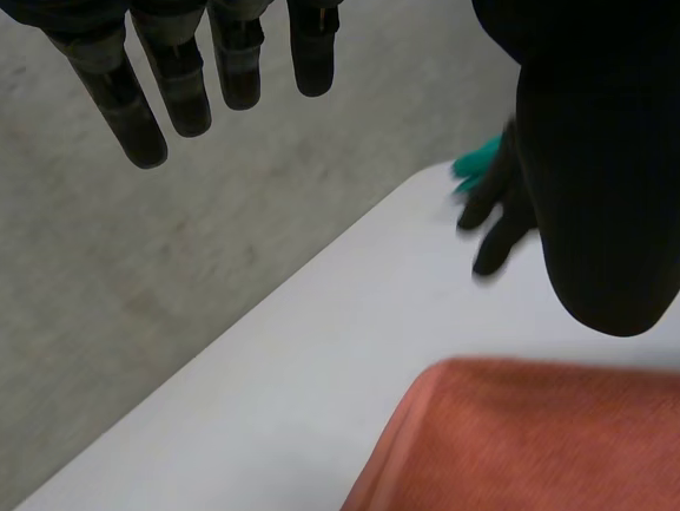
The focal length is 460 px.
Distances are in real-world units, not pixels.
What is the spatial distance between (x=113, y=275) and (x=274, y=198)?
0.907ft

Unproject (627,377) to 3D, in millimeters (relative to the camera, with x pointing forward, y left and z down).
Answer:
(257, -160, 68)

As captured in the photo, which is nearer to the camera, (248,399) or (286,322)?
(248,399)

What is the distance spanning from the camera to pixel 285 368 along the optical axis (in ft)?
1.62

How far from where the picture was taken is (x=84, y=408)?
0.57m

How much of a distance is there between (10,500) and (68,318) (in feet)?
0.71

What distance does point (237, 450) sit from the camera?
0.41 m

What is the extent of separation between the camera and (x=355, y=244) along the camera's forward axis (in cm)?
75.3

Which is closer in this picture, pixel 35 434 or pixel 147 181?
pixel 35 434

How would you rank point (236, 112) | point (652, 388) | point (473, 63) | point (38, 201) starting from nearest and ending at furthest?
point (652, 388) < point (38, 201) < point (236, 112) < point (473, 63)

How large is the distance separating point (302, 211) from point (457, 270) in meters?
0.36

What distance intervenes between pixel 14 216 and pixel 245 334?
31.6cm

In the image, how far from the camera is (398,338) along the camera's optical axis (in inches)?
17.38

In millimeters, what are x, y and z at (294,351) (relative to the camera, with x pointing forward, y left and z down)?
(523, 52, 109)

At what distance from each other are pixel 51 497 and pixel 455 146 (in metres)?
0.98

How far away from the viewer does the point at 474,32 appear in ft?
3.75

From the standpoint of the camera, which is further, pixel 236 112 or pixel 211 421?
pixel 236 112

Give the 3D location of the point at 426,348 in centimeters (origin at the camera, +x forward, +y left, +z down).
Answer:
(40.8, -7.6, 8.2)

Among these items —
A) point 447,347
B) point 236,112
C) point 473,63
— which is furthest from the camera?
point 473,63

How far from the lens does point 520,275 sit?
0.44 m

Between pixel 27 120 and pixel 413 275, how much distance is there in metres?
0.50

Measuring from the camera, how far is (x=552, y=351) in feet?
1.10

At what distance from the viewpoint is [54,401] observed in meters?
0.55
